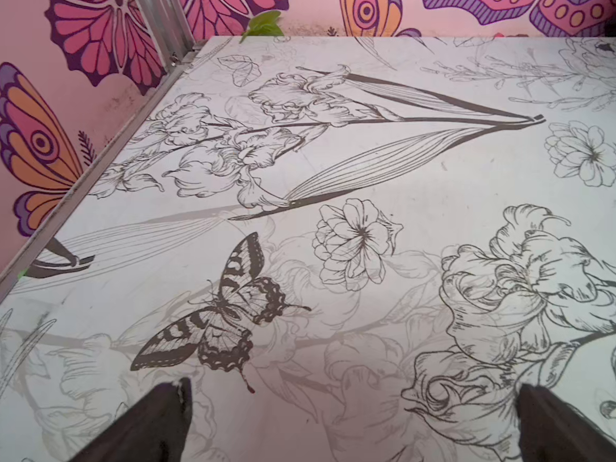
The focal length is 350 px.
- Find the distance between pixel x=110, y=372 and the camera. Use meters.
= 0.198
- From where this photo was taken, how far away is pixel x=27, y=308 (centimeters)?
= 23.1
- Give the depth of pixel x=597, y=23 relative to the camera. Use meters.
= 0.314
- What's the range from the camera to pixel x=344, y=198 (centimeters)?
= 23.8
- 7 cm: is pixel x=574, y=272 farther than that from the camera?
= Yep.
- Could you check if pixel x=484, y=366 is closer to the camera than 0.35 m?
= Yep.
